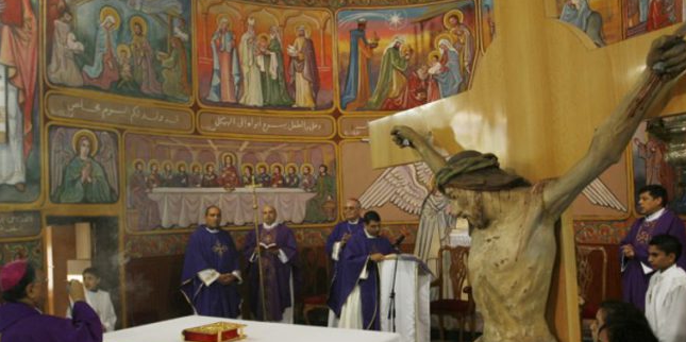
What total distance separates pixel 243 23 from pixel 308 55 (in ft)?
4.15

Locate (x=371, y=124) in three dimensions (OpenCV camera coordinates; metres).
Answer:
(0.13, -0.20, 2.68)

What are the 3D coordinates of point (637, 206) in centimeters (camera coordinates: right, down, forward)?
(400, 48, 833)

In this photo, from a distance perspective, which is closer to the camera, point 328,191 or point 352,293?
point 352,293

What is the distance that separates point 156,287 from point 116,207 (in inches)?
49.1

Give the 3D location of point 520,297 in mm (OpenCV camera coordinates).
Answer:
(533, 382, 1838)

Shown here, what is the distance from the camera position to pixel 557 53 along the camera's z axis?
73.8 inches

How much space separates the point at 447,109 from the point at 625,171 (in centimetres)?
716

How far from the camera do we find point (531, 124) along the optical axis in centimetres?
193

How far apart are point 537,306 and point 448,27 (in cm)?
952

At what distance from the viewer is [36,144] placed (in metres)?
7.29

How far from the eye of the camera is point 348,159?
1074 centimetres

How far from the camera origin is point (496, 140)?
207 centimetres

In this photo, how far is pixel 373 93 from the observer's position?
35.8 feet

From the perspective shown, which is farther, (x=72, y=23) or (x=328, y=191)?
(x=328, y=191)

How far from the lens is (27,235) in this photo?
23.1ft

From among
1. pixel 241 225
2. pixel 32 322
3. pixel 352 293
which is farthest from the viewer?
pixel 241 225

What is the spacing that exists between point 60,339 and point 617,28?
27.2ft

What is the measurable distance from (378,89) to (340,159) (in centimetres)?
143

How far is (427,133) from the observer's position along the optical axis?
2364mm

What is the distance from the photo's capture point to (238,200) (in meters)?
9.78

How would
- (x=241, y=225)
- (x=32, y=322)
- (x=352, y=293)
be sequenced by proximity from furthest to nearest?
(x=241, y=225) → (x=352, y=293) → (x=32, y=322)
